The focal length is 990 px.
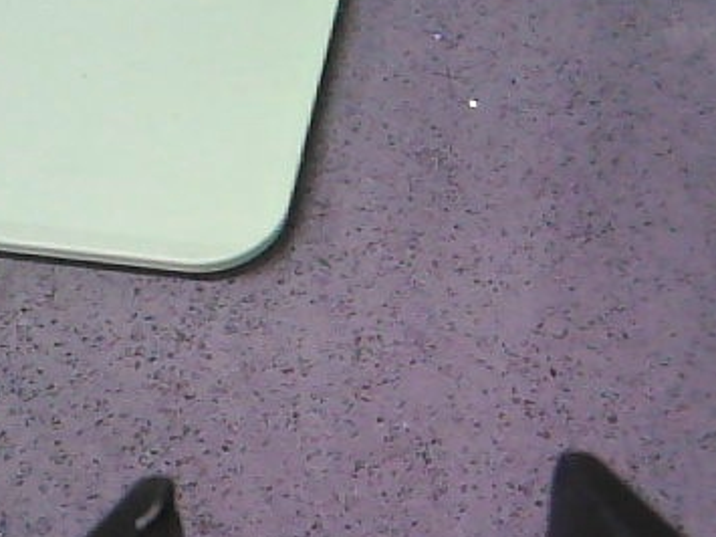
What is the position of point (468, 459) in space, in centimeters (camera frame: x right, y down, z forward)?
(3.8, 6.6, 34.4)

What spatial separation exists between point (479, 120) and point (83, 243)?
18.0 centimetres

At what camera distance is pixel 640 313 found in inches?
15.01

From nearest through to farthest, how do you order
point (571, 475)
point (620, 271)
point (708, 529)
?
point (571, 475), point (708, 529), point (620, 271)

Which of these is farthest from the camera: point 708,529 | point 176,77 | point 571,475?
point 176,77

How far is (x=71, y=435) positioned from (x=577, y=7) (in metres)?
0.315

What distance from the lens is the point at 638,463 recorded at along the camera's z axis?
34.4cm

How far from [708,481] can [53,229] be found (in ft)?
0.876

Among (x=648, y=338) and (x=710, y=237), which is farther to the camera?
(x=710, y=237)

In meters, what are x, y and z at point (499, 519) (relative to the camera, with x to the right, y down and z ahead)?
(0.047, 0.083, 0.331)

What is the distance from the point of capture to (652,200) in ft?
1.365

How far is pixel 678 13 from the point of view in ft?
1.606

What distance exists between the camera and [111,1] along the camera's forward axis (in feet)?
1.619

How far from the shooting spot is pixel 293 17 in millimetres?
487

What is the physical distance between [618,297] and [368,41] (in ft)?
0.588

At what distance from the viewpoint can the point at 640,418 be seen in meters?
0.354

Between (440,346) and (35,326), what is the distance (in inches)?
6.07

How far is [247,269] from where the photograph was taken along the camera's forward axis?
395mm

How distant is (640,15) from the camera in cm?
48.9

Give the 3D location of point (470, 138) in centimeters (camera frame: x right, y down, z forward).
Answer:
(5.0, -5.7, 43.8)

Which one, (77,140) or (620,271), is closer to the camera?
(620,271)

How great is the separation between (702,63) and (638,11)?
45 mm

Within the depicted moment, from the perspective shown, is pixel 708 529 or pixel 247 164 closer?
pixel 708 529
